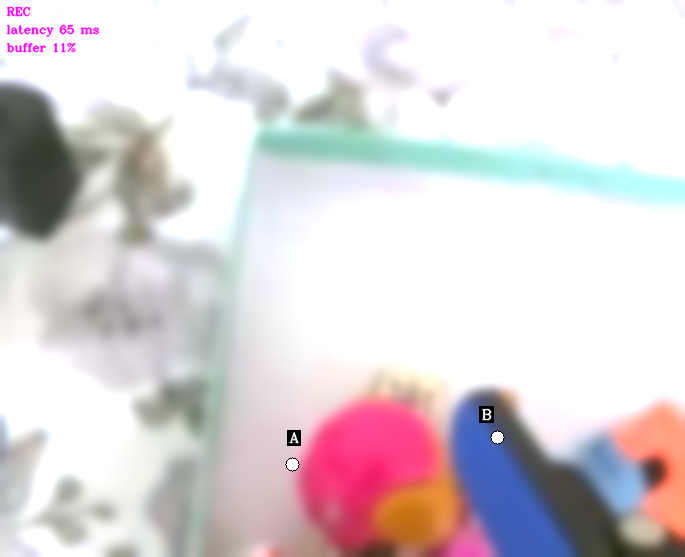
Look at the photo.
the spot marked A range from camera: 0.202 m
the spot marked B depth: 0.103 m
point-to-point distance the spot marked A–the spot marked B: 0.111 m
